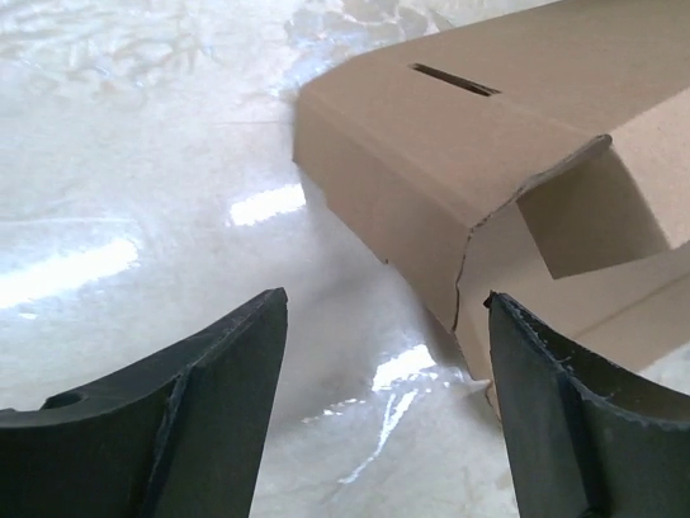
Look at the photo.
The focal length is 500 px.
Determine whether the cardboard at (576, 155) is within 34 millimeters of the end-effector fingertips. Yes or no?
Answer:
no
